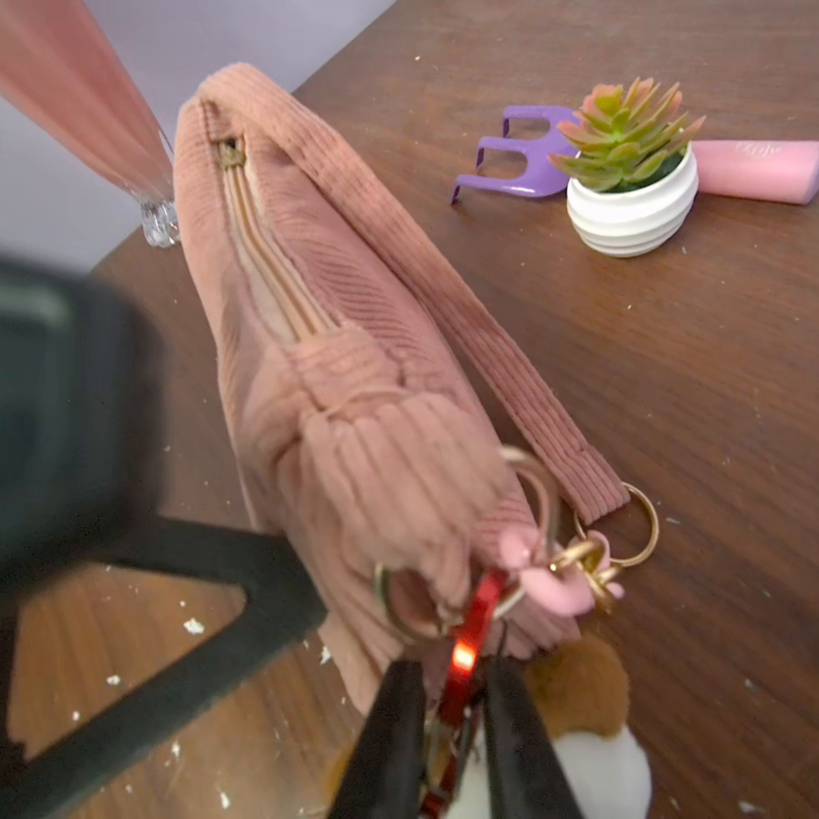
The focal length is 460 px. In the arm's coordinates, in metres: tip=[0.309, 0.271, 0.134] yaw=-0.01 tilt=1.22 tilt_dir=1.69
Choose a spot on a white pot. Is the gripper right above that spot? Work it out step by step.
White pot: pixel (628, 223)
Spot straight below the gripper: (440, 673)
Offset right in the image ≈ 0.086 m
Offset up in the image ≈ 0.197 m
Image right, in the arm's axes = (cos(yaw), sin(yaw)) = (cos(-0.01), sin(-0.01)) = (1.000, -0.010)
Image up, in the arm's axes = (-sin(yaw), cos(yaw)) = (0.010, 1.000)
Move = offset right * image right + offset up * image up = 0.086 * (1.000, -0.010) + 0.197 * (0.010, 1.000) = (0.088, 0.196) m
Target = tip + move = (0.309, 0.271) + (0.088, 0.196) = (0.397, 0.467) m
Distance to move = sqrt(0.088^2 + 0.196^2) = 0.215 m
Lined up (within 0.02 m)? 0.215 >= 0.02, so no
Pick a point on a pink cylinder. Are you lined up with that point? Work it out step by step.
Pink cylinder: pixel (779, 172)
Spot straight below the gripper: (440, 673)
Offset right in the image ≈ 0.162 m
Offset up in the image ≈ 0.215 m
Image right, in the arm's axes = (cos(yaw), sin(yaw)) = (cos(-0.01), sin(-0.01)) = (1.000, -0.010)
Image up, in the arm's axes = (-sin(yaw), cos(yaw)) = (0.010, 1.000)
Move = offset right * image right + offset up * image up = 0.162 * (1.000, -0.010) + 0.215 * (0.010, 1.000) = (0.164, 0.213) m
Target = tip + move = (0.309, 0.271) + (0.164, 0.213) = (0.473, 0.484) m
Distance to move = sqrt(0.164^2 + 0.213^2) = 0.269 m
Lined up (within 0.02 m)? 0.269 >= 0.02, so no
